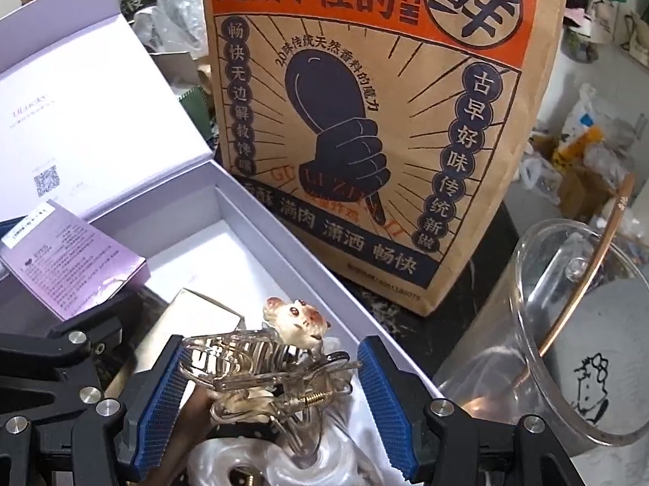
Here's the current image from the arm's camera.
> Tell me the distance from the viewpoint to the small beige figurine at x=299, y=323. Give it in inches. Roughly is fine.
4 in
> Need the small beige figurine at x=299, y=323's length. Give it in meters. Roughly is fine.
0.02 m
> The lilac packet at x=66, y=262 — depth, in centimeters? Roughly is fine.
15 cm
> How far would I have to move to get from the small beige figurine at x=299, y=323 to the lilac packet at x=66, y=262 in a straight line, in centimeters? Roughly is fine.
13 cm
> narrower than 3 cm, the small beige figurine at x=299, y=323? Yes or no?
yes
